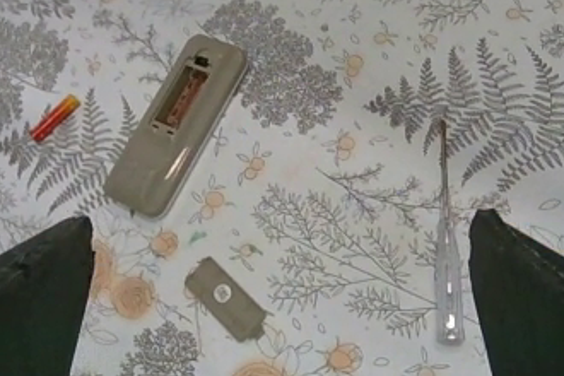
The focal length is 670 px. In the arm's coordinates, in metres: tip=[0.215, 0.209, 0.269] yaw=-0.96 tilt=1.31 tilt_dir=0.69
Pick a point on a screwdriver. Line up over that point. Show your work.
Screwdriver: pixel (448, 260)
Spot straight below the gripper: (414, 366)
Offset right in the image ≈ 0.024 m
Offset up in the image ≈ 0.057 m
Image right, in the arm's axes = (cos(yaw), sin(yaw)) = (cos(-0.96), sin(-0.96)) = (0.574, -0.819)
Image up, in the arm's axes = (-sin(yaw), cos(yaw)) = (0.819, 0.574)
Move = offset right × image right + offset up × image up = 0.024 × (0.574, -0.819) + 0.057 × (0.819, 0.574) = (0.060, 0.013) m
Goal = tip + move = (0.215, 0.209) + (0.060, 0.013) = (0.275, 0.222) m
Length of the move = √(0.060² + 0.013²) = 0.061 m
Lined up before moving (within 0.02 m)? 0.061 ≥ 0.02, so no
